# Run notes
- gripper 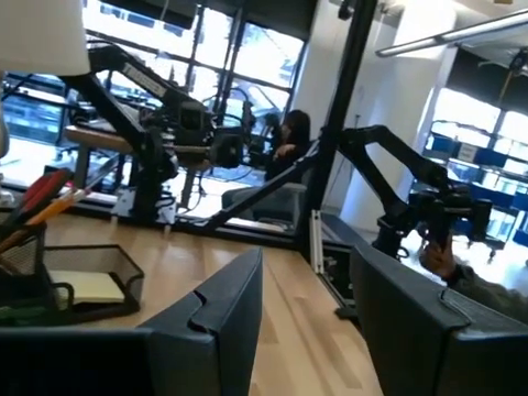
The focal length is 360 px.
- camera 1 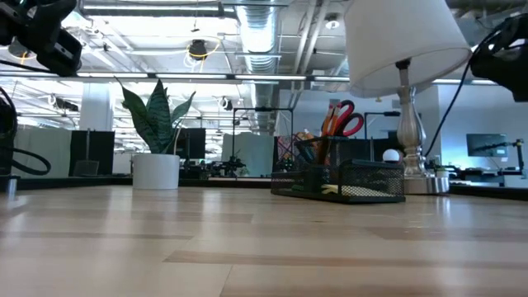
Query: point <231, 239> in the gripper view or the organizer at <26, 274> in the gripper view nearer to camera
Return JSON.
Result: {"estimate": "organizer at <26, 274> in the gripper view"}
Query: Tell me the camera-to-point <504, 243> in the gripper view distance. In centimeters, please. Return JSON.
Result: {"estimate_cm": 430}
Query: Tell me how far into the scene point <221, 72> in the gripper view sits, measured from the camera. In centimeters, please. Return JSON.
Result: {"estimate_cm": 368}
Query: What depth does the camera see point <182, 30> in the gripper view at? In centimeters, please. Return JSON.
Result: {"estimate_cm": 351}
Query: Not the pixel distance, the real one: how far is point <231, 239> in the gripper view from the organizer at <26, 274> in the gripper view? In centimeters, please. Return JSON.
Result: {"estimate_cm": 45}
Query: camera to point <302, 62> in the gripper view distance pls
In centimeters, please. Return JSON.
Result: {"estimate_cm": 391}
